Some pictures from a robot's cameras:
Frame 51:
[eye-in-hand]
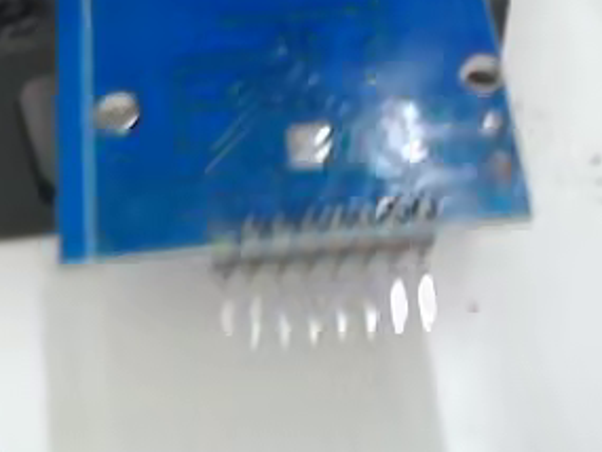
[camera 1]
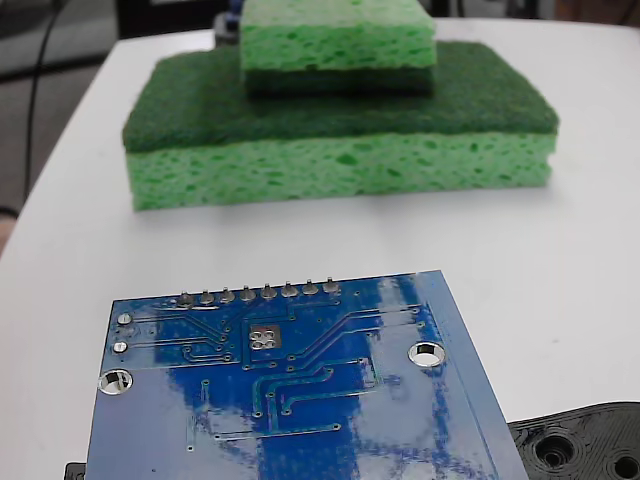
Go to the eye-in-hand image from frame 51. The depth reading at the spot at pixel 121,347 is thirty-three centimetres.
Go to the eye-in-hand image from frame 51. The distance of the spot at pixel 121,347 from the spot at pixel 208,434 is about three centimetres.
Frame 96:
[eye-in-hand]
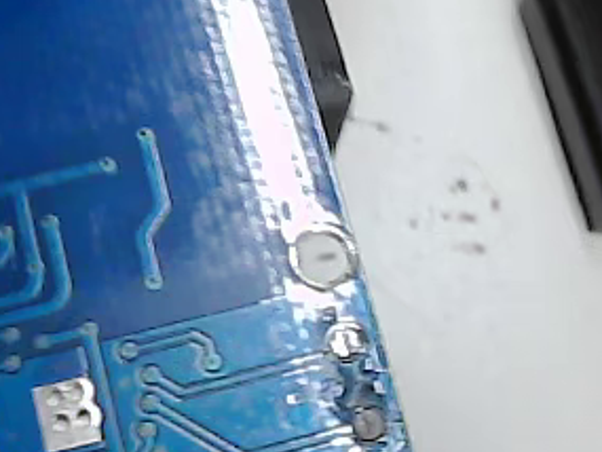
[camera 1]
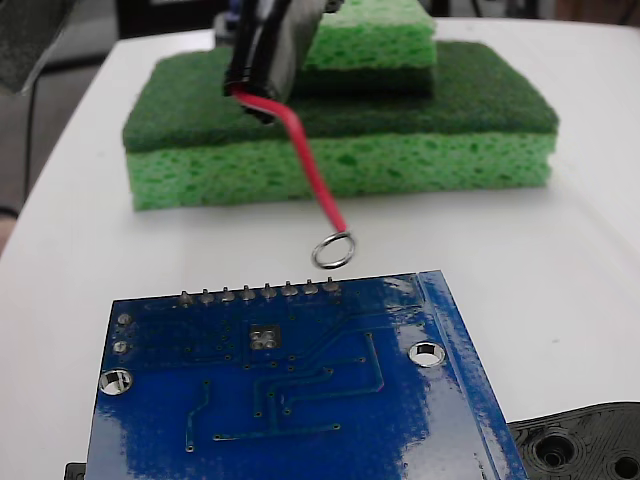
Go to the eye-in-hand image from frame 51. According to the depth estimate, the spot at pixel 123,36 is twenty-eight centimetres from the camera.
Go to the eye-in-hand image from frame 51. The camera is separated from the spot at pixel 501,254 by thirty-five centimetres.
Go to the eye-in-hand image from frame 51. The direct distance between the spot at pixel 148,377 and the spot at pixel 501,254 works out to nine centimetres.
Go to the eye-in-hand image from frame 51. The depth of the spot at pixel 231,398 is thirty-three centimetres.
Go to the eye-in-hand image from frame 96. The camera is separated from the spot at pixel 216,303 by eighteen centimetres.
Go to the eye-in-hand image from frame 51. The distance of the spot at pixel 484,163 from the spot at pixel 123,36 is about seven centimetres.
